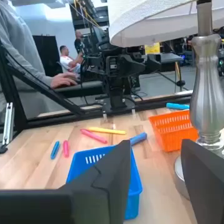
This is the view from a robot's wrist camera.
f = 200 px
Tell me the end-effector-frame translation to the blue tray near (86, 160). Report lengths in millimetres. Answer in a sentence.

To touch the blue tray near (86, 160), the robot must shift its gripper 115 millimetres left, 173 millimetres down and 248 millimetres forward.

